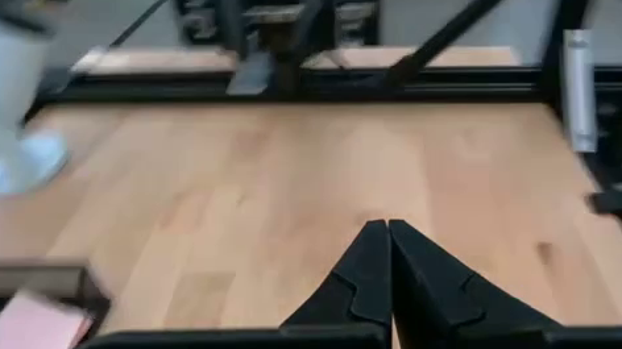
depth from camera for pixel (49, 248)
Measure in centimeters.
43.5
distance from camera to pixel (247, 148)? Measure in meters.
0.527
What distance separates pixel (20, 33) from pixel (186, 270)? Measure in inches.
11.0
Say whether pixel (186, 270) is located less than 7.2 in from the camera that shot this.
no
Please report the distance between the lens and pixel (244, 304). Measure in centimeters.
36.6
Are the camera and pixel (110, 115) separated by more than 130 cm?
no
